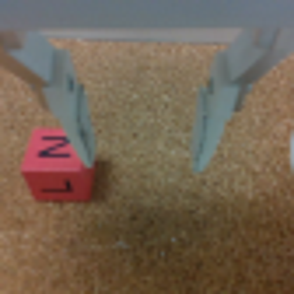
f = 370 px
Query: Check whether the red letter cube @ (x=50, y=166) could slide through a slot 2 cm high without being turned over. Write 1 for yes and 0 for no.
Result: 0
